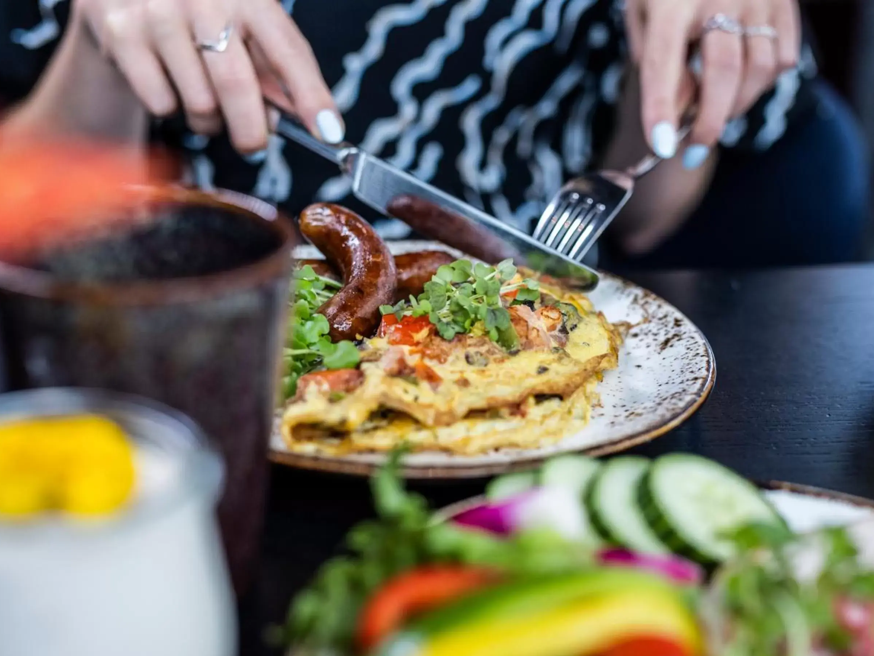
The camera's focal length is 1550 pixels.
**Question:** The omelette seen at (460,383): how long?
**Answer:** About 15.5 centimeters

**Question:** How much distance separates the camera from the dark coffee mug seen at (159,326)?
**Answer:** About 46.9 centimeters

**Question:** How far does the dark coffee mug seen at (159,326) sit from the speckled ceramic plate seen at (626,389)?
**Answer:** About 30.5 centimeters

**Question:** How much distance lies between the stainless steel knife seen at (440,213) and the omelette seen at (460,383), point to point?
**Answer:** About 12.5 centimeters

